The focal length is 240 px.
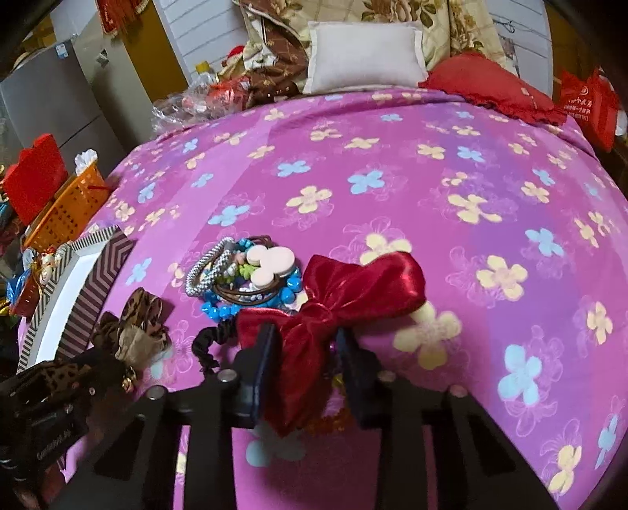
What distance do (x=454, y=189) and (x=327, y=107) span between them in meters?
0.266

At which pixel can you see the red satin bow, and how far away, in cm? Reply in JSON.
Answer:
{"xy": [345, 294], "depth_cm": 12.0}

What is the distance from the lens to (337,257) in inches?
6.64

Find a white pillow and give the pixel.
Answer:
[364, 54]

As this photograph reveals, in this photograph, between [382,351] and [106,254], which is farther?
[106,254]

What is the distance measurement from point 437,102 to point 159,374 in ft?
1.939

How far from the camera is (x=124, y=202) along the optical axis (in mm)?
401

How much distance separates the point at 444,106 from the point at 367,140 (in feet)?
0.800

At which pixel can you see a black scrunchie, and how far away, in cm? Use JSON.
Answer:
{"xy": [207, 341], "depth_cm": 13.3}

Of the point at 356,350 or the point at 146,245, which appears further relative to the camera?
the point at 146,245

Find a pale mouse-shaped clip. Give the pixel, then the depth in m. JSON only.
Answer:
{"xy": [271, 263], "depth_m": 0.158}

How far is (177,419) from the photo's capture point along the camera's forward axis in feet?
0.204

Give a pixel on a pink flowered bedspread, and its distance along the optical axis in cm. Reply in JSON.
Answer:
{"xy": [392, 165], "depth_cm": 22.4}

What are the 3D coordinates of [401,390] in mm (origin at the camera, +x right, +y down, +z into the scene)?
(32, 40, 67)

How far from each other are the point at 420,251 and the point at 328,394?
0.112 metres

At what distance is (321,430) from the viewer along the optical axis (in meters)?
0.103

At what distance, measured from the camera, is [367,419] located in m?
0.064

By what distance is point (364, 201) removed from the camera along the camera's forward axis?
0.651ft

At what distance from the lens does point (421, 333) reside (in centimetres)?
12.1

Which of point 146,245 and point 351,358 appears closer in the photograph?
point 351,358

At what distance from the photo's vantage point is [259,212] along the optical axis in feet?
0.740

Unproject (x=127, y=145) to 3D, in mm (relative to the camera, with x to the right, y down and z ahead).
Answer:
(-1327, -930, 1280)

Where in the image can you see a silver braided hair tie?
[207, 267]
